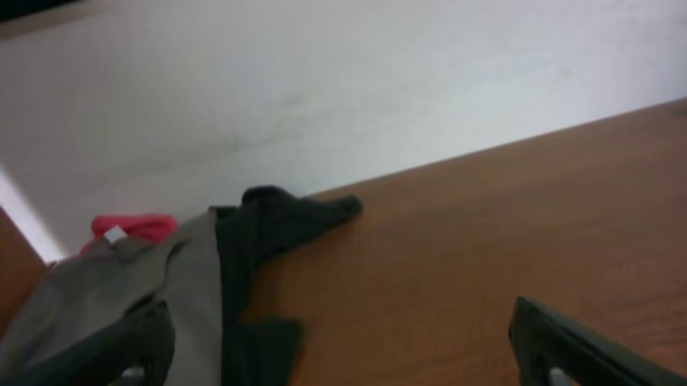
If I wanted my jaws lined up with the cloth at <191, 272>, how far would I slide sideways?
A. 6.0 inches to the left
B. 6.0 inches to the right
A. 6.0 inches to the left
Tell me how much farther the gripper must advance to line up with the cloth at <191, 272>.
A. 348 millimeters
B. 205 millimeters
B. 205 millimeters
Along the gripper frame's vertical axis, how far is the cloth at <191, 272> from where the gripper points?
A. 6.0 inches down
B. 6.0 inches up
A. 6.0 inches down
